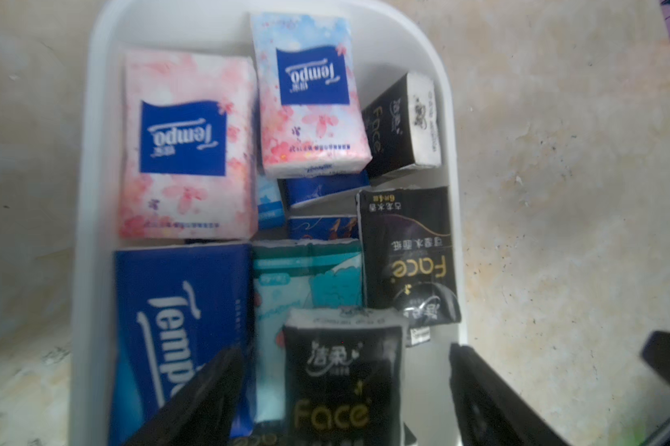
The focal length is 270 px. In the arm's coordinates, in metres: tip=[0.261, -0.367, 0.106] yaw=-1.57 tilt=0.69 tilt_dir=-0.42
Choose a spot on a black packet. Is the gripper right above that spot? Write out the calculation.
Black packet: at (342, 399)
Going straight down, the gripper lands at: (352, 359)
Offset right in the image: about -0.006 m
Offset up in the image: about -0.009 m
Image right, in the arm's axes = (cos(yaw), sin(yaw)) = (cos(-1.57), sin(-1.57)) = (0.001, -1.000)
Image up, in the arm's axes = (-sin(yaw), cos(yaw)) = (1.000, 0.001)
Move = offset right * image right + offset up * image up = -0.006 * (0.001, -1.000) + (-0.009) * (1.000, 0.001) = (-0.009, 0.006) m
Goal = tip + move = (0.261, -0.367) + (-0.009, 0.006) = (0.252, -0.361) m
Length of the move = sqrt((-0.009)^2 + 0.006^2) = 0.011 m
Lined up (within 0.02 m)? 0.011 < 0.02, so yes
